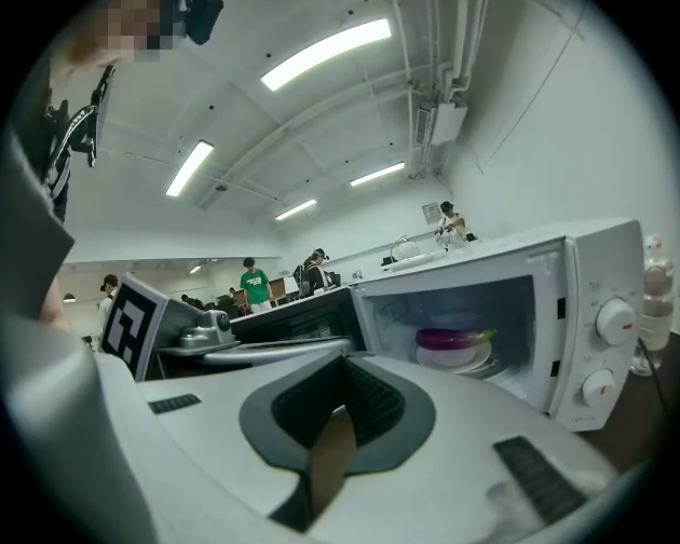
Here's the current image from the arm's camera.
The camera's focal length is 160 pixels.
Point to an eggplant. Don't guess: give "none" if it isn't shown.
(457, 341)
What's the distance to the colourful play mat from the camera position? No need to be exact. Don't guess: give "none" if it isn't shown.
none
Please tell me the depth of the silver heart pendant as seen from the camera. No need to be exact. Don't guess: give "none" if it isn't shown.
none
